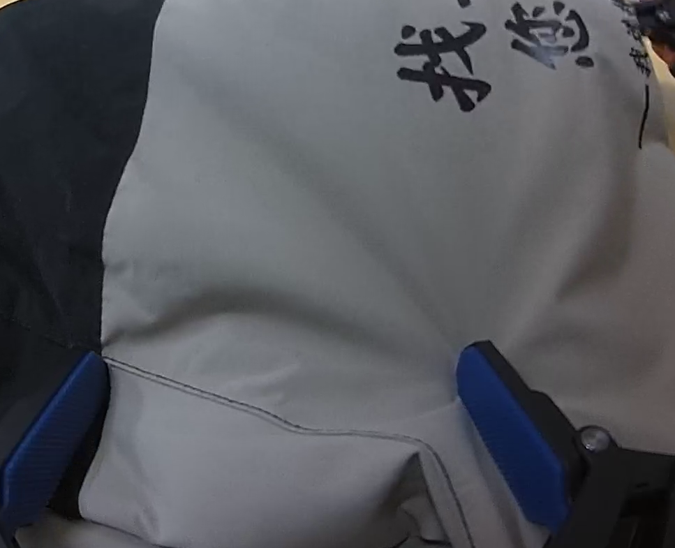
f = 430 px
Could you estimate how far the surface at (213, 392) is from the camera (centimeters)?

13.0

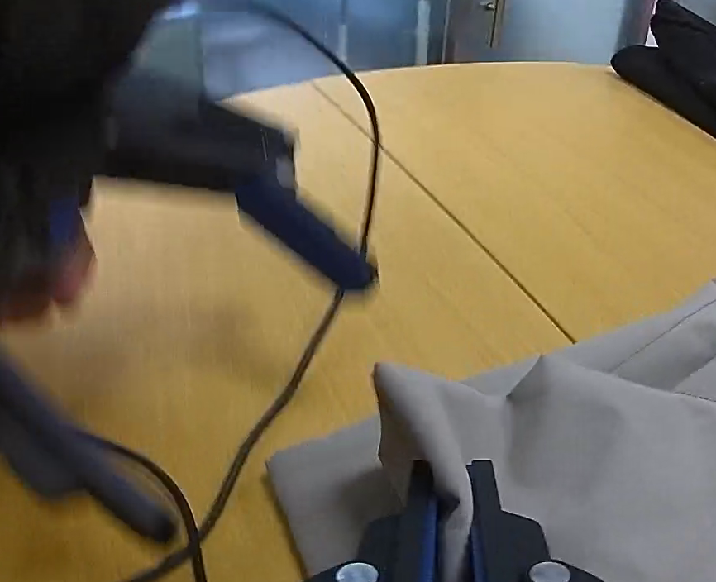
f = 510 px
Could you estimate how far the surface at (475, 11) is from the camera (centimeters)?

159.6

